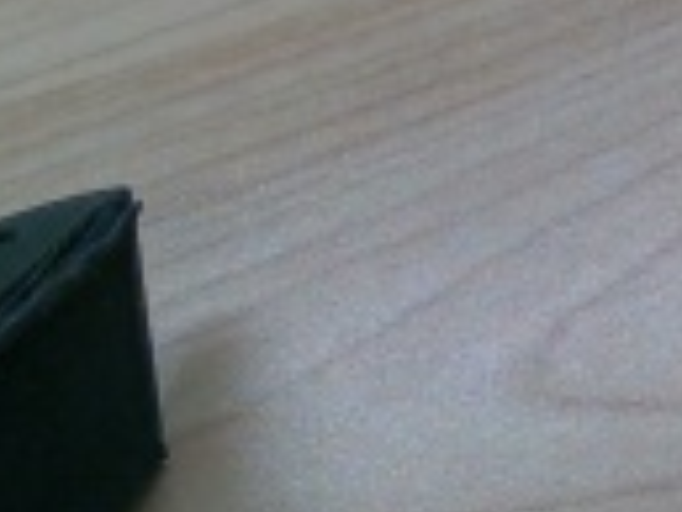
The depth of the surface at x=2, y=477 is 7 cm.
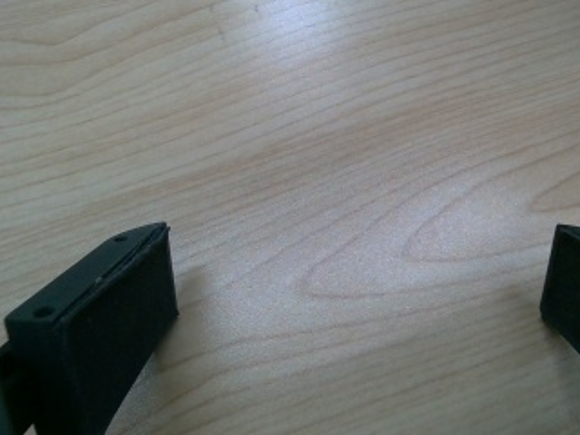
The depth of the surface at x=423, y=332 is 9 cm.
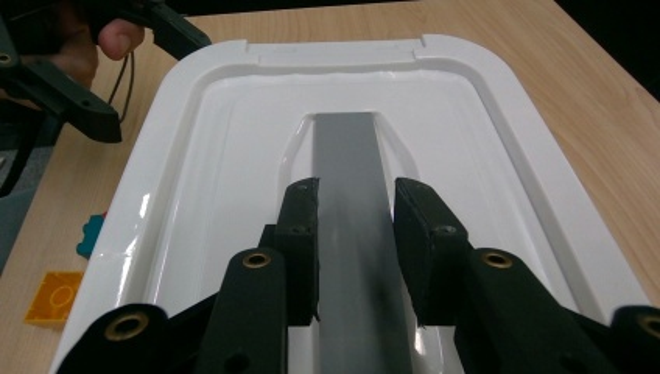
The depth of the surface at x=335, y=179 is 11 cm.
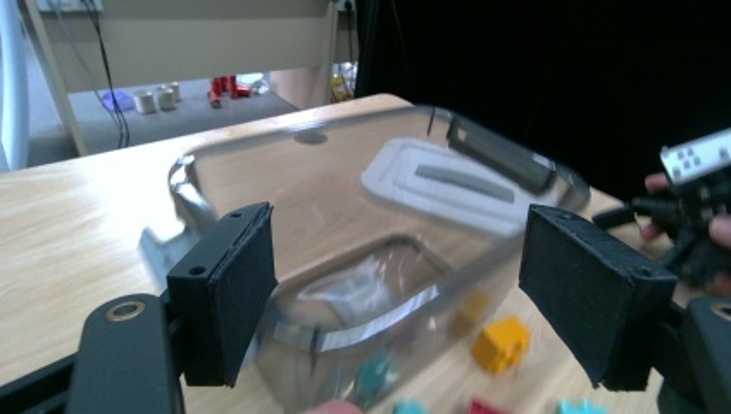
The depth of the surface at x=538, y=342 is 30 cm.
